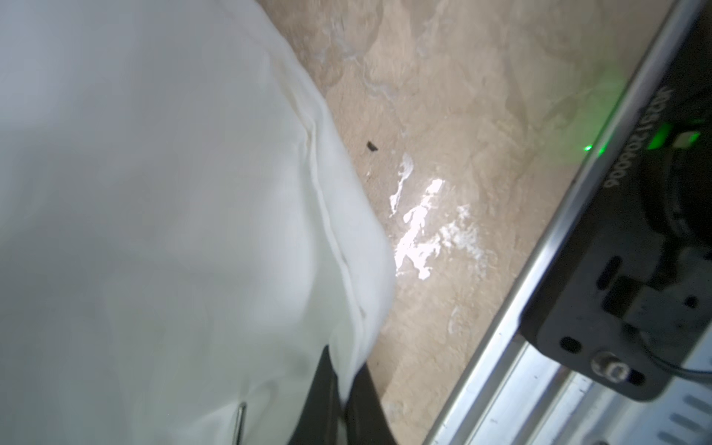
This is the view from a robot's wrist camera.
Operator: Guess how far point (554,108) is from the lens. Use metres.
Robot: ~0.111 m
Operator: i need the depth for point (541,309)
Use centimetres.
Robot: ~11.8 cm
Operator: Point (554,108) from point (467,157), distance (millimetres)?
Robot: ~43 mm
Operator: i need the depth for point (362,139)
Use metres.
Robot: ~0.112 m
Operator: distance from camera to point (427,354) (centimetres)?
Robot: ~12.8 cm
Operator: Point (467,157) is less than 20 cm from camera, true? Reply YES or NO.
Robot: YES
